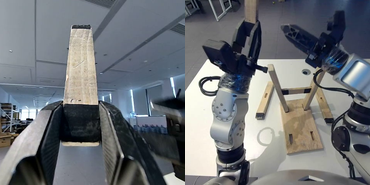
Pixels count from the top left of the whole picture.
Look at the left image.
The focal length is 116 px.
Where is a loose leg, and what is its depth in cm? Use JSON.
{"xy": [80, 65], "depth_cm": 12.5}
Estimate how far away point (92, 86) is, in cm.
11.1
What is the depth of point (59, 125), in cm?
8.3
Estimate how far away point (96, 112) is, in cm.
9.2
